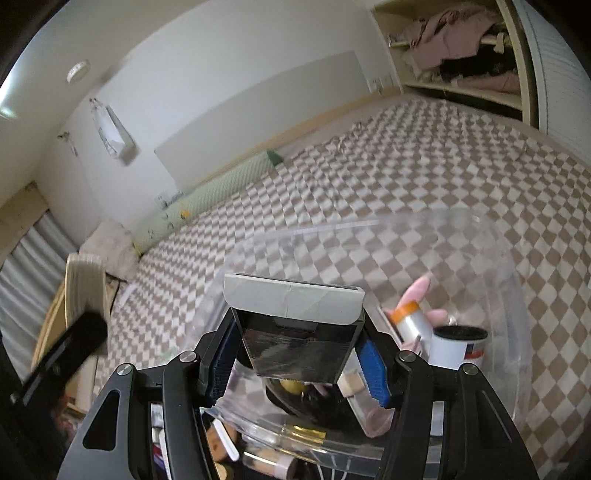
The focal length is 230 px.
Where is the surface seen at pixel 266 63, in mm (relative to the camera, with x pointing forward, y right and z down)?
(795, -149, -904)

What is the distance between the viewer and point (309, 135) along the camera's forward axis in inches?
41.44

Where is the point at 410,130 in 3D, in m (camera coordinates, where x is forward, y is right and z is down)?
(0.725, 0.445, -0.490)

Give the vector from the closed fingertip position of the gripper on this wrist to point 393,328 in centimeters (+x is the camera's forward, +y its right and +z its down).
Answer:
(14.5, 12.7, 6.2)

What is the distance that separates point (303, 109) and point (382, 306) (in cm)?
103.4

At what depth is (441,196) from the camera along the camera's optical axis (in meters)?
0.48

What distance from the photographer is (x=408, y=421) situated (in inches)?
1.82

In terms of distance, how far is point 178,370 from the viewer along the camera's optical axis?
2.56 inches

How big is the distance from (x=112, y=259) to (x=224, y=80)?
3.377ft

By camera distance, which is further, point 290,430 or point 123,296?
point 123,296

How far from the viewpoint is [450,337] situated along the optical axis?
17.6 centimetres

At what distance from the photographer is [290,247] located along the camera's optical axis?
0.61 m

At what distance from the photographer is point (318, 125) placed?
1064 millimetres

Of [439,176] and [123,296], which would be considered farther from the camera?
[123,296]

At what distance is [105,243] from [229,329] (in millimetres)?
1228

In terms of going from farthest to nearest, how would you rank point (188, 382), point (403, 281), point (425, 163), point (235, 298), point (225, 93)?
point (225, 93) > point (425, 163) > point (403, 281) > point (235, 298) > point (188, 382)

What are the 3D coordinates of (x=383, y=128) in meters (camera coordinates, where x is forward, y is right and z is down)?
(0.814, 0.367, -0.532)

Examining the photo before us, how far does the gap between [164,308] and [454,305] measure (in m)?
0.83

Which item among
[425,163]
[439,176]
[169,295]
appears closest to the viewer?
[439,176]

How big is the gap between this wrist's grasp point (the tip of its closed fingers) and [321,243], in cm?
44.8

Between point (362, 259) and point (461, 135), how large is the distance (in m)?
0.62

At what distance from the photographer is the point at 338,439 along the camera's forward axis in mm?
257

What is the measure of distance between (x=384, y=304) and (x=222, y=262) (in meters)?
0.52

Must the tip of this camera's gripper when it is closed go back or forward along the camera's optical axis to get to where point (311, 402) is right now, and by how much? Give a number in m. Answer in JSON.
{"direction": "forward", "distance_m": 0.148}

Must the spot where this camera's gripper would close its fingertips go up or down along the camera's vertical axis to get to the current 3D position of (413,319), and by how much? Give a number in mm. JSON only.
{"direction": "down", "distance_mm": 45}

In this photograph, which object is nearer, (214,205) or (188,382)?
(188,382)

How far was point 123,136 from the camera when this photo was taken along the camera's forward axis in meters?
0.74
